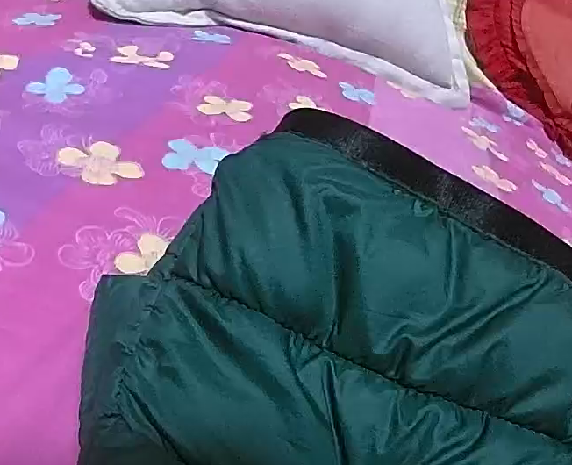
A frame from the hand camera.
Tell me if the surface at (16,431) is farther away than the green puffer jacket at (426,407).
Yes.
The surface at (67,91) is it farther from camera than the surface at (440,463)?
Yes.
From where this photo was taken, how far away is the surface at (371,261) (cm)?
In this image, the depth of the surface at (371,261) is roughly 12.6 cm.
